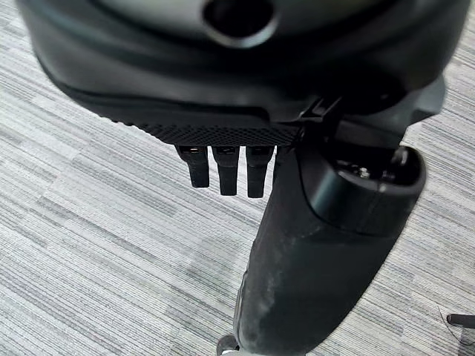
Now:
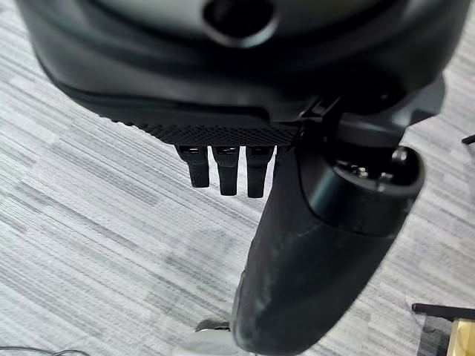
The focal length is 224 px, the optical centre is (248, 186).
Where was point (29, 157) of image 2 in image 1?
[50, 172]
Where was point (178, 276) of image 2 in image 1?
[197, 288]
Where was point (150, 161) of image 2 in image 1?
[167, 172]
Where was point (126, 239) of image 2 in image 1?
[145, 251]
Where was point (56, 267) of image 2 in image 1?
[75, 281]
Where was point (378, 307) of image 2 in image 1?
[411, 319]
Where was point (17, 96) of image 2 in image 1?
[39, 114]
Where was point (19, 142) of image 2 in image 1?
[41, 158]
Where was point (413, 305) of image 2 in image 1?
[448, 316]
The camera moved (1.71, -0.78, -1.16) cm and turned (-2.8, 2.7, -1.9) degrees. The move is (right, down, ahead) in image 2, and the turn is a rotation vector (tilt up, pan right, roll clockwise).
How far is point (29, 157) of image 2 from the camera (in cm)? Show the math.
In image 1: (50, 172)
Lens distortion: small
Without the rotation = (50, 172) rotated by (2.8, -2.7, 1.9) degrees = (30, 153)
Parallax in y = 153 - 157 = -4 px, too small to triangulate
Estimated depth ~ 55.6 cm
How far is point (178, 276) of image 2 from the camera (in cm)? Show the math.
In image 1: (197, 288)
Lens distortion: small
Without the rotation = (197, 288) rotated by (2.8, -2.7, 1.9) degrees = (184, 274)
Parallax in x = 184 - 178 = 6 px, too small to triangulate
Estimated depth ~ 53.1 cm
